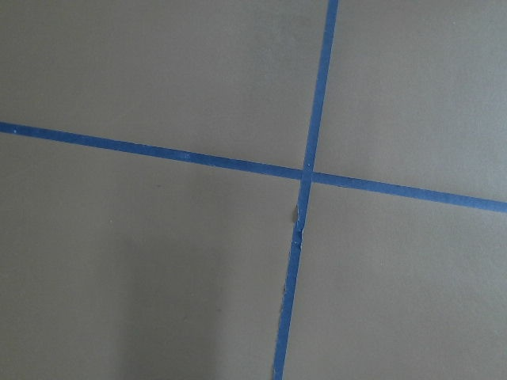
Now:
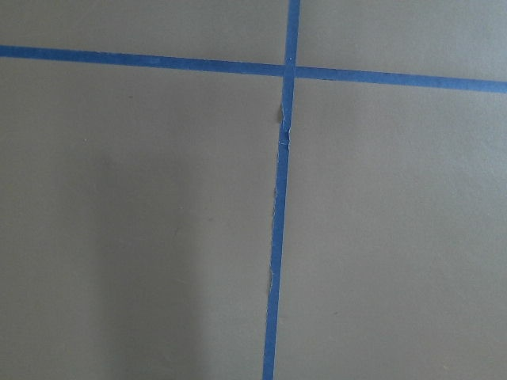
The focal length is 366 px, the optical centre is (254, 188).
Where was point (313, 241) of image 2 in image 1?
[318, 342]
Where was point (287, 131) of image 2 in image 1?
[300, 231]
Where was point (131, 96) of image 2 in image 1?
[158, 186]
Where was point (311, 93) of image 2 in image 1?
[326, 197]
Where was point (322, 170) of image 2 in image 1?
[331, 271]
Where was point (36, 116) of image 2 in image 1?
[70, 195]
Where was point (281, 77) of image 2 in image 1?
[299, 181]
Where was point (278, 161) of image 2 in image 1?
[290, 258]
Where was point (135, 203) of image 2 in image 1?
[148, 287]
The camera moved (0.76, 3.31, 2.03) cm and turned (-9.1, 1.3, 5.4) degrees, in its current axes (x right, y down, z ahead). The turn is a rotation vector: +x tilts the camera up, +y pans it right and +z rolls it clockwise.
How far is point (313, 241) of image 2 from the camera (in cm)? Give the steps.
In image 1: (318, 342)
Lens distortion: small
Without the rotation = (318, 342) rotated by (9.1, -1.3, -5.4) degrees = (317, 271)
Shift in y = 271 - 241 = 30 px
Pixels from centre = 271 - 188 = 83 px
Depth = (focal length · move down - pixels from centre · move ahead) / shift = (366 · 3.31 - 83 · 2.03) / 30 = (1211.46 - 168.49) / 30 = 1042.97 / 30 = 34.8 cm
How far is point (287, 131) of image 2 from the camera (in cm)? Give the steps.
In image 1: (300, 231)
Lens distortion: small
Without the rotation = (300, 231) rotated by (9.1, -1.3, -5.4) degrees = (292, 169)
Shift in y = 169 - 131 = 38 px
Pixels from centre = 169 - 188 = -19 px
Depth = (focal length · move down - pixels from centre · move ahead) / shift = (366 · 3.31 - (-19) · 2.03) / 38 = (1211.46 - (-38.57)) / 38 = 1250.03 / 38 = 32.9 cm
